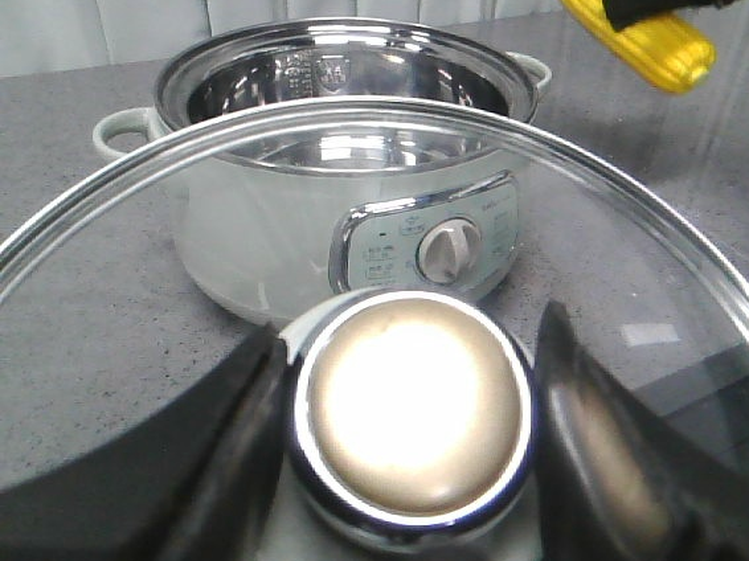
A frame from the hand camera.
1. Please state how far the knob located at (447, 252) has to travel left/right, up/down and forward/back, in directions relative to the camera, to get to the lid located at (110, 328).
21.4 cm left; 5.1 cm down; 6.1 cm forward.
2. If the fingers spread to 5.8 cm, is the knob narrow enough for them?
Yep.
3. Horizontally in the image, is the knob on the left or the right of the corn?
Left.
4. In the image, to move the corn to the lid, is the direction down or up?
Down.
